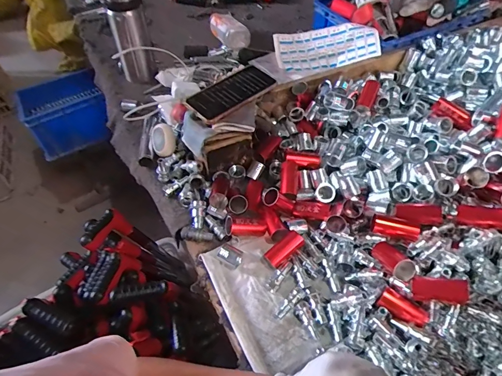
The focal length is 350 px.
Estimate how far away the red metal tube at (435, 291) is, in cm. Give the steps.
Edges: (410, 287), (469, 292)
Actual size parallel to the image plane ~ 7.1 cm
Size in the image = sqrt((469 - 410)**2 + (292 - 287)**2) = 59 px
Distance = focal length * actual size / size in the image = 350 * 7.1 / 59 = 42.1 cm
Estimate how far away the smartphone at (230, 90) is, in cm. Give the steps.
Edges: (196, 114), (267, 73)
Actual size parallel to the image plane ~ 14.3 cm
Size in the image = sqrt((267 - 196)**2 + (114 - 73)**2) = 82 px
Distance = focal length * actual size / size in the image = 350 * 14.3 / 82 = 61.0 cm
